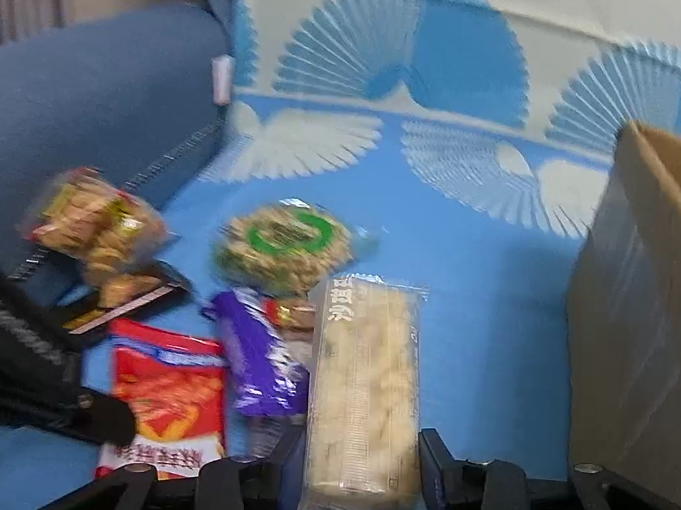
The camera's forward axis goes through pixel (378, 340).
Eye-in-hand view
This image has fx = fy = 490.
Q: Write the position of the red packet relative to the camera as x, y, z, in cm, using the axes x right, y forward, z up.
A: (-9.8, 22.7, -2.5)
Q: Express the location of the round green-label rice snack relative to the camera as a 3D vector in cm, with the axes being x right, y forward, z up.
A: (-5.1, 29.1, 4.7)
